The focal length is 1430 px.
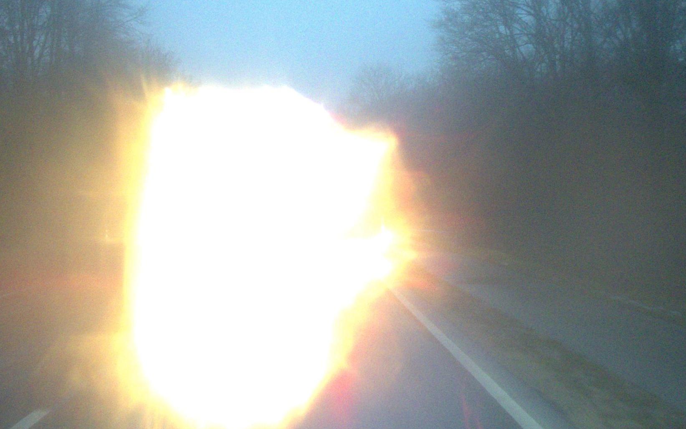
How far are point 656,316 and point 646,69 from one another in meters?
27.6

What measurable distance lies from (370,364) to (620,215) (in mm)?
34075

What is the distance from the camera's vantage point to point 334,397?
951 inches

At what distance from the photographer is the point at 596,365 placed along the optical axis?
13717 millimetres

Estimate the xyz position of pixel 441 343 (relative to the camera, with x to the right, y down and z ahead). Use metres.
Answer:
(1.05, 1.37, 15.33)

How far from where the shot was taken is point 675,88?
4671 centimetres

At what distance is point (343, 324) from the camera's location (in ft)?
79.3

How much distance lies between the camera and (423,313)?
1999 centimetres

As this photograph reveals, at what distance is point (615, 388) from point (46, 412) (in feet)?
16.9

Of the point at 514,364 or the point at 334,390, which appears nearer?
the point at 514,364

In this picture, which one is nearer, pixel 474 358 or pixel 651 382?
pixel 651 382

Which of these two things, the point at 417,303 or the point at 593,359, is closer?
the point at 593,359

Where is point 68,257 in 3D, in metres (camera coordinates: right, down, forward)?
(-10.41, 1.61, 54.22)

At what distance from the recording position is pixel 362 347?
78.7 ft

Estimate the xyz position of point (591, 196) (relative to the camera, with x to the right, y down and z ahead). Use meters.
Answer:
(9.83, -0.69, 56.76)

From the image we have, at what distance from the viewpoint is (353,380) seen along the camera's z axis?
24.0 m

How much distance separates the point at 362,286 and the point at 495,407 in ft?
43.8

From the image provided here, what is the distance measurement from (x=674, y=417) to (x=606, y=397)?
1.06m

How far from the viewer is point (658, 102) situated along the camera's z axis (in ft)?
154

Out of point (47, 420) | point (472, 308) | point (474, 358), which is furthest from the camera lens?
point (472, 308)

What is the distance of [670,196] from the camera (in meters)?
47.0

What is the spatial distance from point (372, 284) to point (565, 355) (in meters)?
9.18

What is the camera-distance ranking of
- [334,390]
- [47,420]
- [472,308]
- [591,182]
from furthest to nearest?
[591,182] → [334,390] → [472,308] → [47,420]
